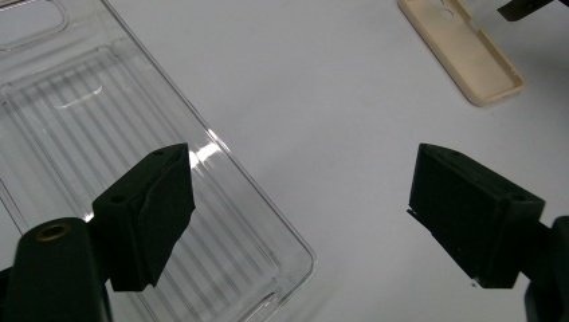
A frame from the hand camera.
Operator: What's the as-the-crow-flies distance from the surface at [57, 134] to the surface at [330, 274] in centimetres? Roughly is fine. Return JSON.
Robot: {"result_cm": 23}
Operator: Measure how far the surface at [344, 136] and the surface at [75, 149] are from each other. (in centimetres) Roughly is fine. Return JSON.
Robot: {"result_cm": 22}
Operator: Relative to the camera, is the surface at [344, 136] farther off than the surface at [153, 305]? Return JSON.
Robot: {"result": true}
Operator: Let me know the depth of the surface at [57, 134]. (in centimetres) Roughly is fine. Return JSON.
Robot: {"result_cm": 22}
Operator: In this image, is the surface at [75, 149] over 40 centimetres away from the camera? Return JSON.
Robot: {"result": false}
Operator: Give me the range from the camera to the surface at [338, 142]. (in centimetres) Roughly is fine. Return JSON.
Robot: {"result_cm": 27}
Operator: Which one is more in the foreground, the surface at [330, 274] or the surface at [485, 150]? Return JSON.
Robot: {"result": "surface at [330, 274]"}
